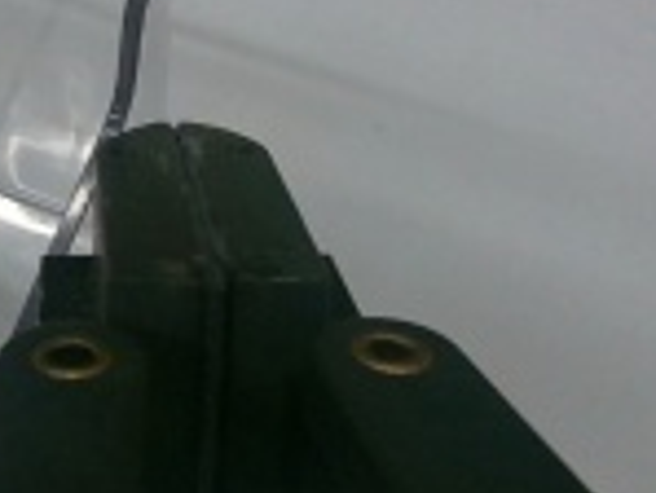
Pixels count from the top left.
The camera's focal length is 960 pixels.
what depth is point (517,231) at
about 20.0 cm

Can you tell how far point (305,28) is from the camera?
about 20.9 cm

distance camera point (653,239)
about 20.3 cm

